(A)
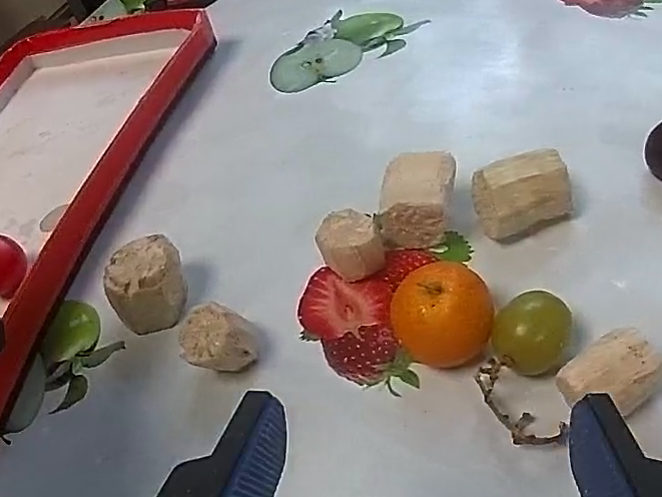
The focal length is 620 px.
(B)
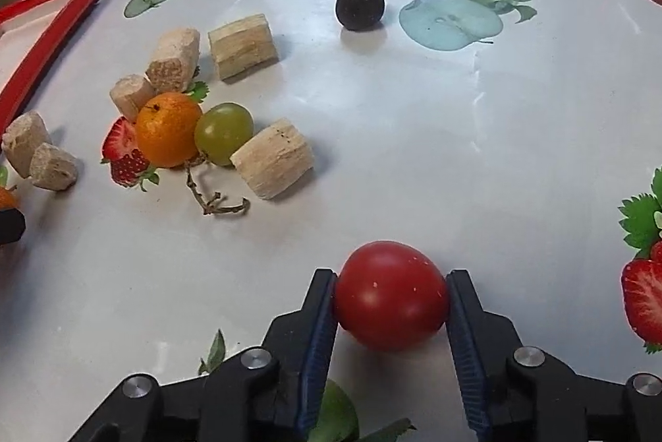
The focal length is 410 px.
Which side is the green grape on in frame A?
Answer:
right
